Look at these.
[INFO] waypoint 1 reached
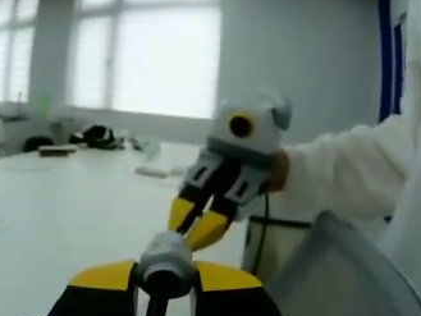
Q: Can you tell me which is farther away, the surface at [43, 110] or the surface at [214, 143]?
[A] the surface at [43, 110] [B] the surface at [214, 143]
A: [A] the surface at [43, 110]
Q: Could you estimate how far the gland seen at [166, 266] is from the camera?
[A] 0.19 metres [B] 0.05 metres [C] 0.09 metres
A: [C] 0.09 metres
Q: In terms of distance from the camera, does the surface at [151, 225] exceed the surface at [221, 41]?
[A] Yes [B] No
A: [B] No
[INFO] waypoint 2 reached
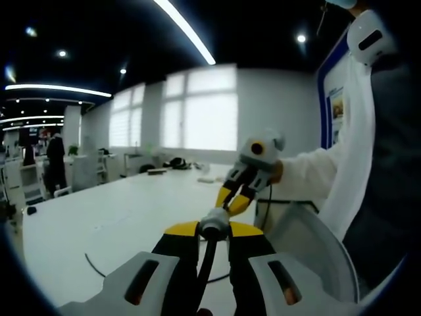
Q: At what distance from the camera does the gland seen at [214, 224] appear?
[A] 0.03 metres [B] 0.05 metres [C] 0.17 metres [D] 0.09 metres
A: [D] 0.09 metres
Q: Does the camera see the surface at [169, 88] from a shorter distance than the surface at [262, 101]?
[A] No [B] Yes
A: [A] No
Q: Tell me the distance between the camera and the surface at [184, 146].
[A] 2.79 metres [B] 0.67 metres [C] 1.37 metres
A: [A] 2.79 metres
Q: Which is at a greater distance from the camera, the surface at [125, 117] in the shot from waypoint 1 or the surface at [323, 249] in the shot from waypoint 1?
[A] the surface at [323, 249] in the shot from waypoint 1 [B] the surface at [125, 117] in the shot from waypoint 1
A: [B] the surface at [125, 117] in the shot from waypoint 1
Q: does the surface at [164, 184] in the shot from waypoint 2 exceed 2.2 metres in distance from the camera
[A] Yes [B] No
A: [B] No
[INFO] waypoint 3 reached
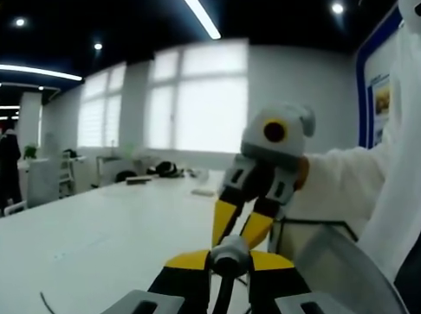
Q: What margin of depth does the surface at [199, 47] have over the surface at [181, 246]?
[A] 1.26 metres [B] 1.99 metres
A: [B] 1.99 metres
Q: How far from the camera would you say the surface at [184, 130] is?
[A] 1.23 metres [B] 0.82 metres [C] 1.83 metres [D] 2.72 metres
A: [D] 2.72 metres
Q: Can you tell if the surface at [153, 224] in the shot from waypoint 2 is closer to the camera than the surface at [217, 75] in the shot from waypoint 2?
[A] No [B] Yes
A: [B] Yes
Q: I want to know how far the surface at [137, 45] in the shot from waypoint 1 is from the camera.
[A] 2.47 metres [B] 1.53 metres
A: [A] 2.47 metres
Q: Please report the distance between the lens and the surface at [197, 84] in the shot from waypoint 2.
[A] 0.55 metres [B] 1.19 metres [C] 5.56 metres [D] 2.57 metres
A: [D] 2.57 metres
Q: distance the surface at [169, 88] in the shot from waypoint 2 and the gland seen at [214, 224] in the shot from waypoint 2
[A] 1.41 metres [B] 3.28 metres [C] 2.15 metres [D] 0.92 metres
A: [B] 3.28 metres
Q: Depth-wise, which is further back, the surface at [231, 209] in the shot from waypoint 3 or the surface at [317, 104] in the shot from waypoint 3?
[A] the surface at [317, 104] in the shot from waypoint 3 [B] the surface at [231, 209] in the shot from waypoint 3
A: [A] the surface at [317, 104] in the shot from waypoint 3
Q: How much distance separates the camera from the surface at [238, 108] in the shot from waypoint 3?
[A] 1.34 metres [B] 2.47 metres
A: [B] 2.47 metres
